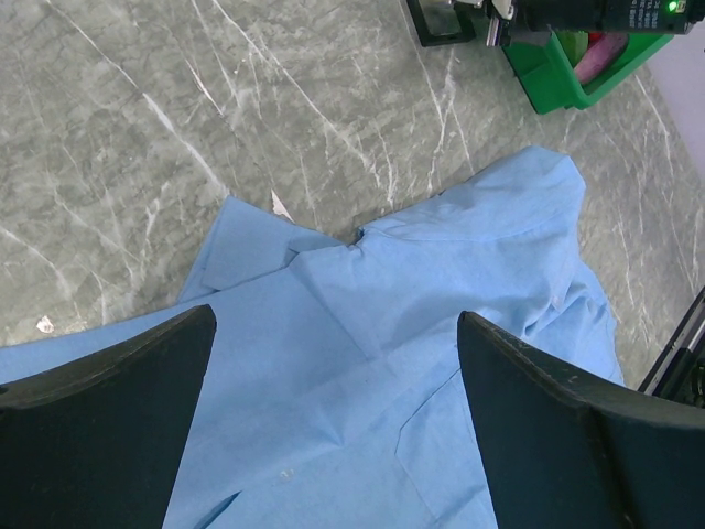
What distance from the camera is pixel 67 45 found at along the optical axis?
0.946 ft

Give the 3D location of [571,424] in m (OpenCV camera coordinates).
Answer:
(0.037, 0.026, 0.072)

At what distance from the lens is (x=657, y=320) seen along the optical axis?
561mm

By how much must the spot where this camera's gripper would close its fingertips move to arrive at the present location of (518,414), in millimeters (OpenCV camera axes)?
(43, 15, -55)

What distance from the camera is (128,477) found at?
9.4 cm

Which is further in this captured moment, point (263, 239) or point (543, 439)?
point (263, 239)

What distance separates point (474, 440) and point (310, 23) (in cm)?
39.7

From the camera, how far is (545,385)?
3.30 inches

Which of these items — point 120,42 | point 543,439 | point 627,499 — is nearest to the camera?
point 627,499

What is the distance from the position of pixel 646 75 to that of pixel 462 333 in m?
0.67

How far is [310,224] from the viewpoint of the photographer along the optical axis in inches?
13.97

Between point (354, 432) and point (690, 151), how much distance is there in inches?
26.72

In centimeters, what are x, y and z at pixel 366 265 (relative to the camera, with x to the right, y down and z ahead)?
(1.2, -0.2, 32.8)

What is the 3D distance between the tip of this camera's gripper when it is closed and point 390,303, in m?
0.17

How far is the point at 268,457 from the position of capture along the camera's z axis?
0.28 meters

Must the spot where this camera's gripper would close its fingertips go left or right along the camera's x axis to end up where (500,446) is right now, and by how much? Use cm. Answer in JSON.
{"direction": "right", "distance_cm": 4.3}

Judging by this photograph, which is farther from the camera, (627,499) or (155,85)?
(155,85)

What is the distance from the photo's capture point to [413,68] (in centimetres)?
42.1

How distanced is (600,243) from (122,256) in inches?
20.35

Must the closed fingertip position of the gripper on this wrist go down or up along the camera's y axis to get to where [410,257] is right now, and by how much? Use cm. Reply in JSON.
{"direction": "up", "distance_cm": 2.6}

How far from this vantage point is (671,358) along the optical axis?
0.57m

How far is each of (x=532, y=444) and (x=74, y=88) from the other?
0.34 m

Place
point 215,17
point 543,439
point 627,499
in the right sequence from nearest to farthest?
point 627,499
point 543,439
point 215,17

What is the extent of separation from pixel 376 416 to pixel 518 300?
0.449 feet

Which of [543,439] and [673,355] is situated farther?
[673,355]

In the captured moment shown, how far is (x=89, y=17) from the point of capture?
296mm

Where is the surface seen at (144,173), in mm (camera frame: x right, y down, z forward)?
(-145, -66, 302)
